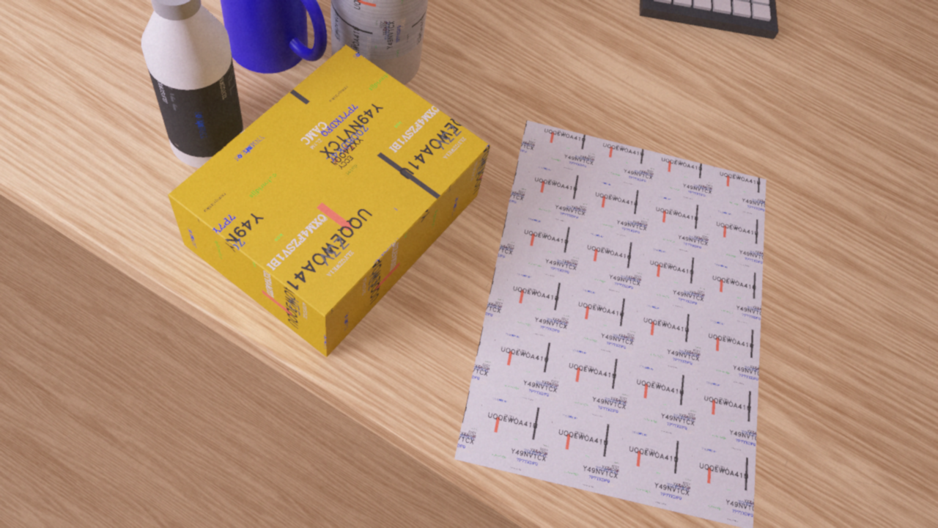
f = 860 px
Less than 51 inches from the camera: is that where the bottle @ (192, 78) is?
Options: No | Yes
Yes
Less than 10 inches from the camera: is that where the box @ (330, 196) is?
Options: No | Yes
No
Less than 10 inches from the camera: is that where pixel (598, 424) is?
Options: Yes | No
No
